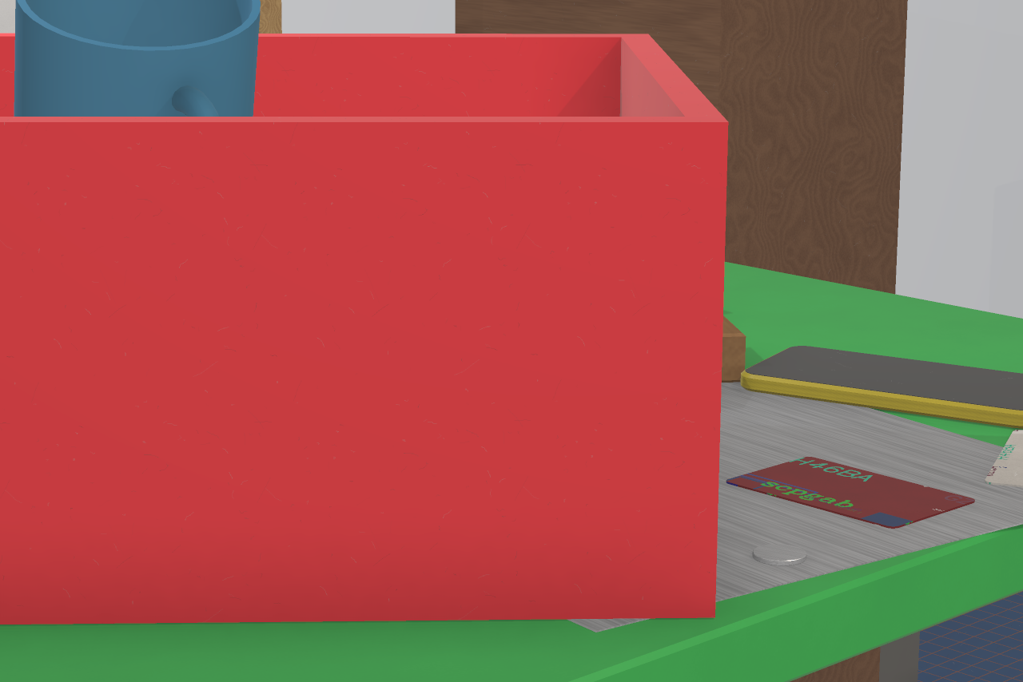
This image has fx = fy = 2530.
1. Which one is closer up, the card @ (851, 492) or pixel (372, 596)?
Pixel (372, 596).
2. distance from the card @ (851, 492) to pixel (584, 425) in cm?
Approximately 19.8 cm.
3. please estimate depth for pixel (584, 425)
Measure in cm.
Approximately 84.2 cm.
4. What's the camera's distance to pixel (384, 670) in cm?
Approximately 81.0 cm.
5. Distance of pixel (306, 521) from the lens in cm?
Approximately 84.5 cm.
